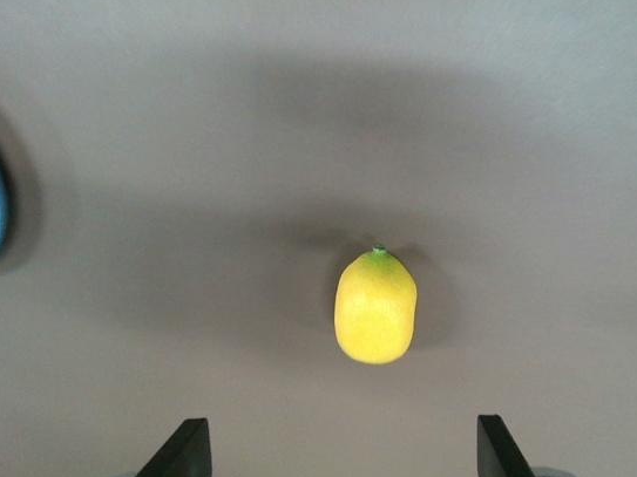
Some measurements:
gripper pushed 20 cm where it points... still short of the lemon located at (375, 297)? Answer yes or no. no
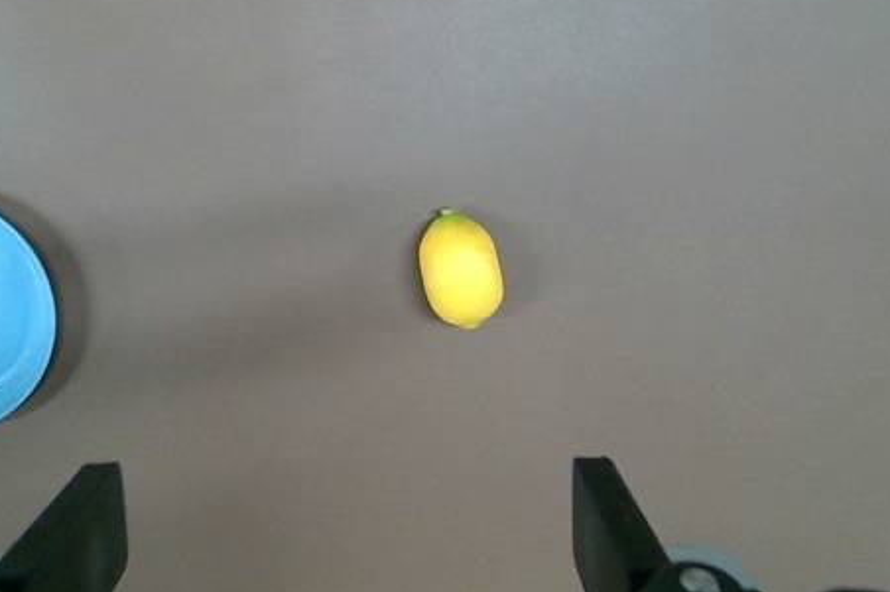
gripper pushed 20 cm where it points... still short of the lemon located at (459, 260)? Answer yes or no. yes
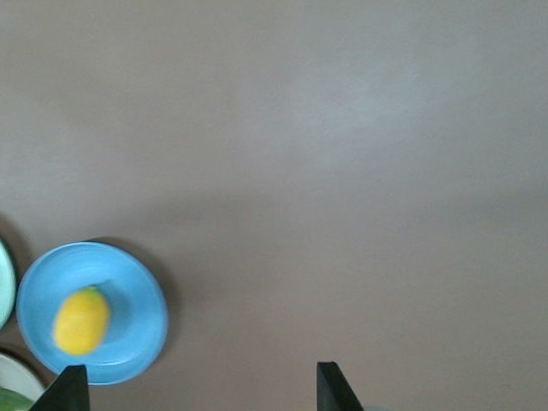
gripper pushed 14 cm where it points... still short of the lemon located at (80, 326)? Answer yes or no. yes
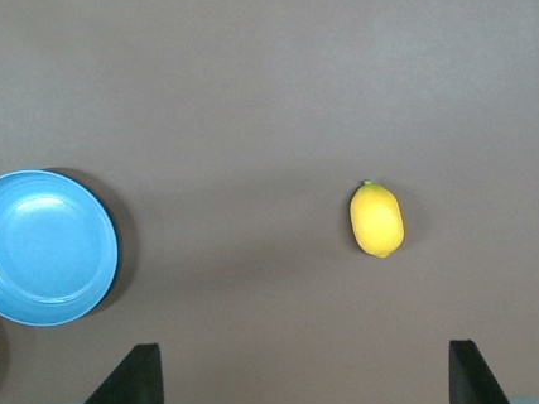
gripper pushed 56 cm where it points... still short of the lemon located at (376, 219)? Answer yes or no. no
